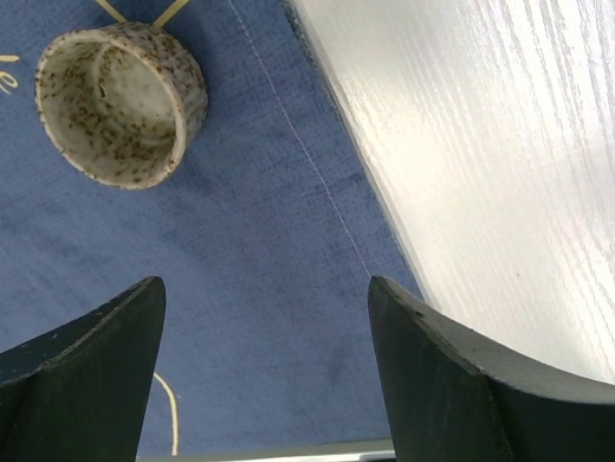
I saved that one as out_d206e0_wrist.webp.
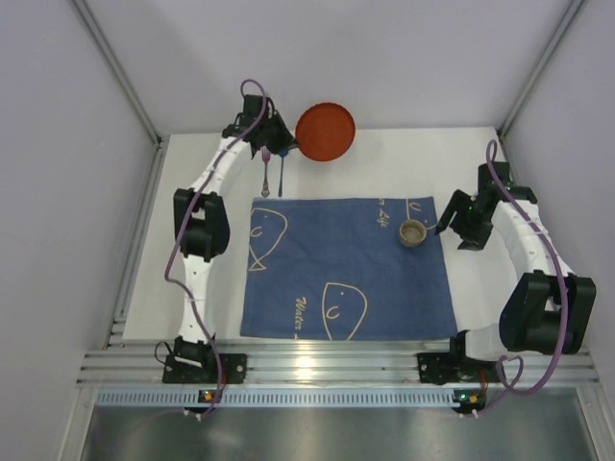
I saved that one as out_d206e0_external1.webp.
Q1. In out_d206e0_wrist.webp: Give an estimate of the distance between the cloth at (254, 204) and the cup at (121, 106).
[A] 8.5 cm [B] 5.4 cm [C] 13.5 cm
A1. [A] 8.5 cm

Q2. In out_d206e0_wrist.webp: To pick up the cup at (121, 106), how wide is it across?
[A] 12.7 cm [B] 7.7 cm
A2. [B] 7.7 cm

